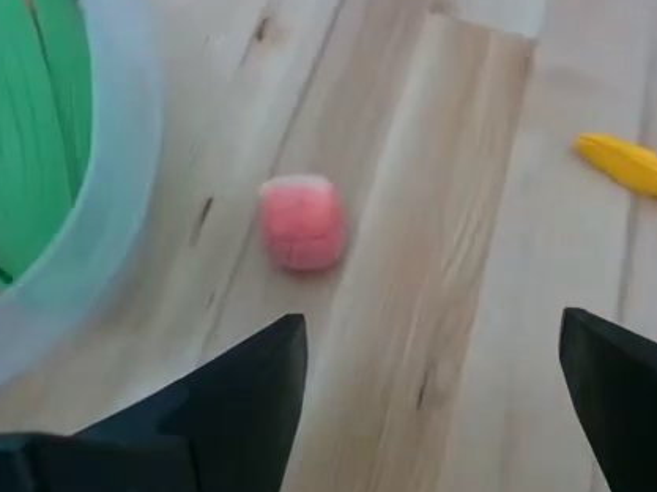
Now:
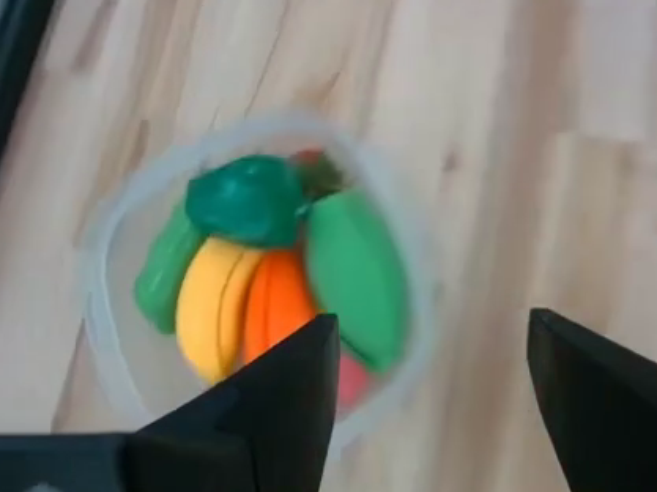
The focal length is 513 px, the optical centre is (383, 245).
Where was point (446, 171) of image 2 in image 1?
[254, 40]
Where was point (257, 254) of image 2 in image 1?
out of view
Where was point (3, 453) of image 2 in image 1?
on the gripper
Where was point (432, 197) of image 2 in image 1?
[227, 72]
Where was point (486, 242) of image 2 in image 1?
[298, 141]
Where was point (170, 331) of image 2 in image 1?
out of view
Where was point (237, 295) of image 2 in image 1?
out of view
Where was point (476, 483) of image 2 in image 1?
out of view
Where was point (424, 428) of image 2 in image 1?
hidden
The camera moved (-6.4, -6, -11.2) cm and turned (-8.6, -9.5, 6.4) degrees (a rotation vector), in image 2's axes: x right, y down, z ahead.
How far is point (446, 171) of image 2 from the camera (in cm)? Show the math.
Same point in image 1: (254, 40)
Lens distortion: small
With the camera's turn undone = (254, 40) rotated by (8.6, 9.5, -6.4) degrees = (308, -35)
Shift in y = -35 − 171 = -206 px
Pixels from centre = -35 − 245 = -280 px
Depth = (focal length × move down − pixels from centre × move ahead) ÷ shift = (513 × (-6) − (-280) × (-11.2)) ÷ (-206) = (-3078 − 3136) ÷ (-206) = -6214 ÷ (-206) = 30.2 cm
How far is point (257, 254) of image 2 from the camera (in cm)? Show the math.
Same point in image 1: out of view, so can't triangulate
Depth by eye ≈ 26.8 cm
